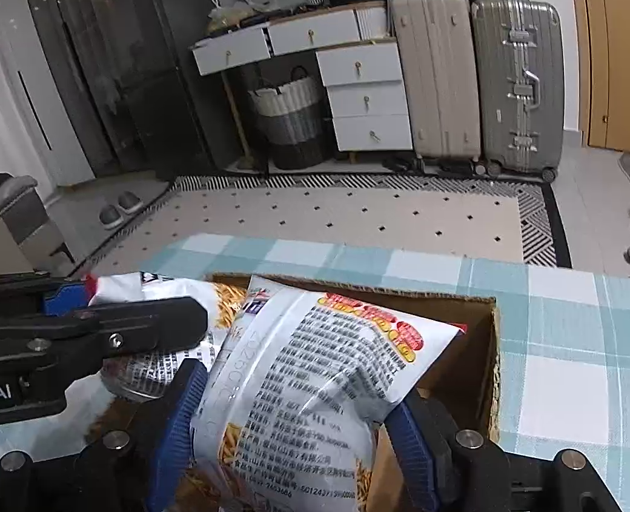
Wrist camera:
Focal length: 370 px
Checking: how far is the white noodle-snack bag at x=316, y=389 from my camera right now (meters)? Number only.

0.091

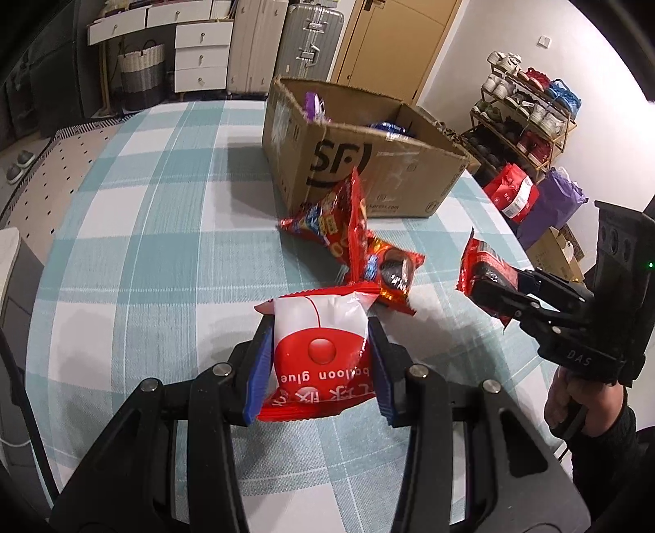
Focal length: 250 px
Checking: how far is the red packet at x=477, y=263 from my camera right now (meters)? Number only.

0.194

